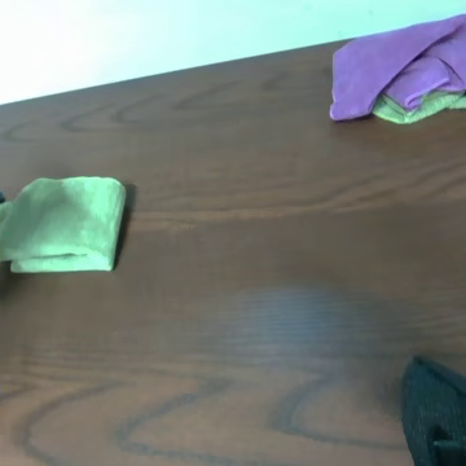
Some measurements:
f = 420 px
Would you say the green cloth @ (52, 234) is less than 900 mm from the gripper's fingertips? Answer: yep
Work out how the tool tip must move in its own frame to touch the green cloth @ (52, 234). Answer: left: 163 mm, down: 129 mm and forward: 356 mm
